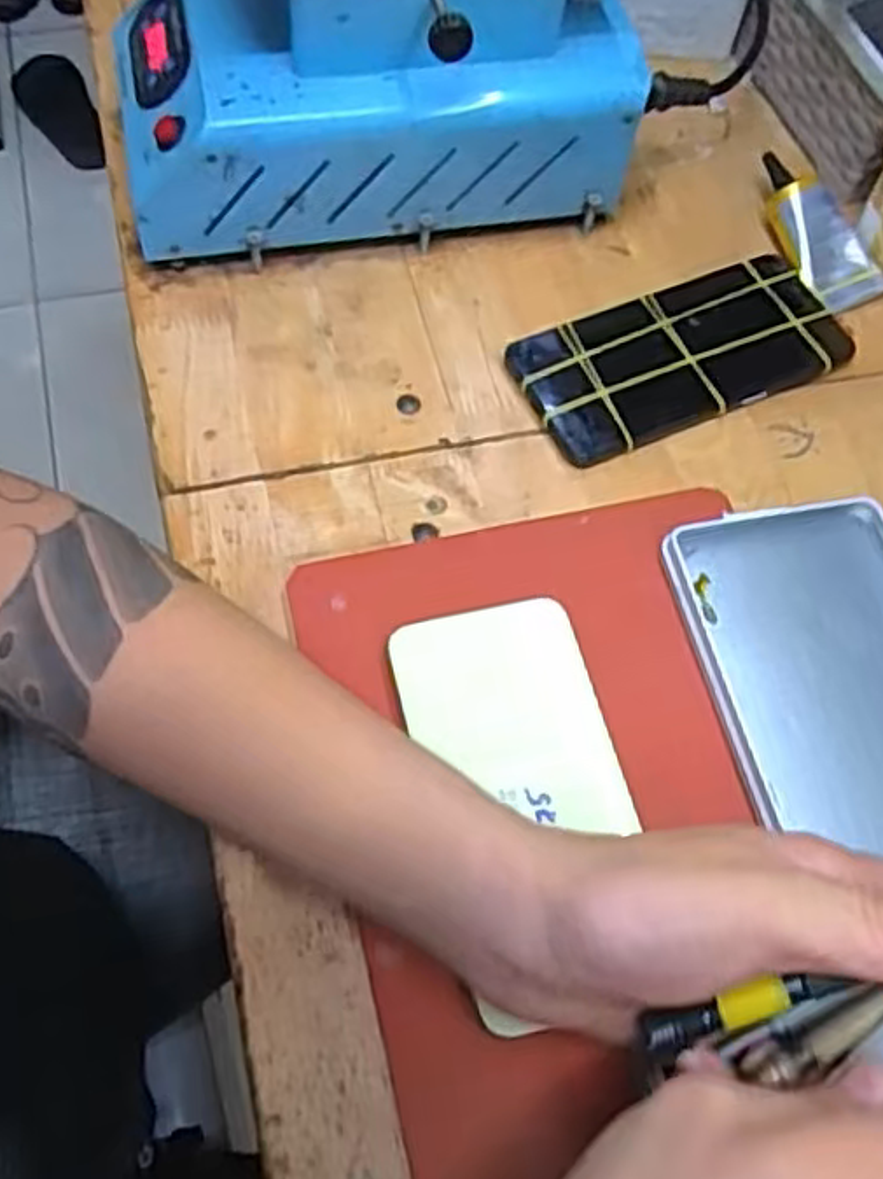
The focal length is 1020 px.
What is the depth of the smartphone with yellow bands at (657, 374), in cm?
49.2
